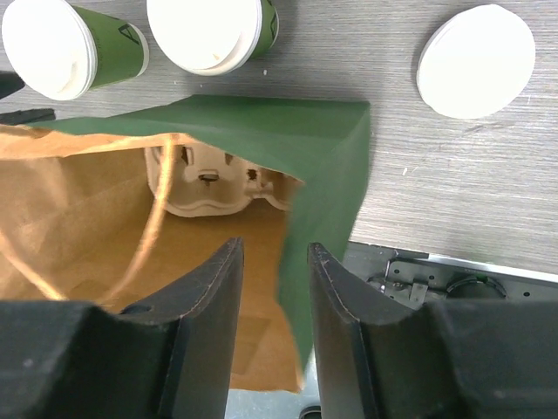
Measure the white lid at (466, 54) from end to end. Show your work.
Actual span ≈ 8.9 cm
Edges: (440, 28), (513, 100)
Apparent span = √((513 - 440)² + (100 - 28)²) = 103 px
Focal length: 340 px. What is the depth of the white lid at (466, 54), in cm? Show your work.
Depth = focal length · actual span / apparent span = 340 · 8.9 / 103 = 29.4 cm
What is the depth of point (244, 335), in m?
0.200
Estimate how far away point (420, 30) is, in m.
0.316
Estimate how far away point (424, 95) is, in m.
0.318
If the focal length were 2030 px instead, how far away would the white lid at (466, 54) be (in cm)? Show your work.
Depth = focal length · actual span / apparent span = 2030 · 8.9 / 103 = 175.4 cm
